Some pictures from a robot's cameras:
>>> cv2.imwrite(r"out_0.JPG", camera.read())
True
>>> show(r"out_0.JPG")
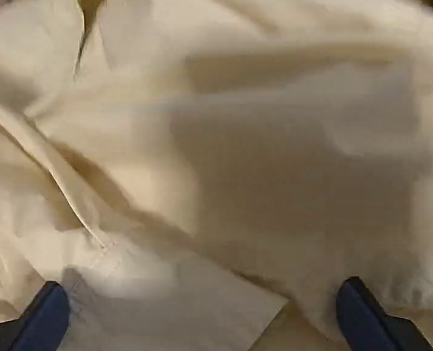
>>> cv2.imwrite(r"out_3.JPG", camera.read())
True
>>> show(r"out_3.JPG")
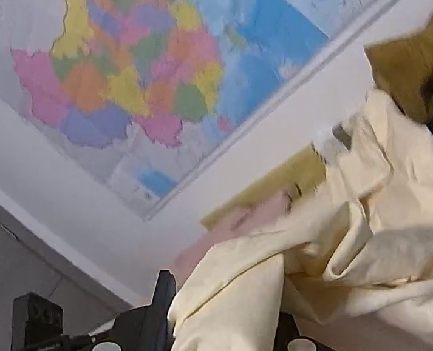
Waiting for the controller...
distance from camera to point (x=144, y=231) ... 110.8 centimetres.
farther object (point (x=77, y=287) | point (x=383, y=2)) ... Point (x=77, y=287).
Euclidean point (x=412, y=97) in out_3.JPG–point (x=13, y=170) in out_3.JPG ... 130.4 centimetres.
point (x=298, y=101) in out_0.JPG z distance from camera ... 11.9 centimetres.
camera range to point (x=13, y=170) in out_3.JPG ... 123.1 centimetres.
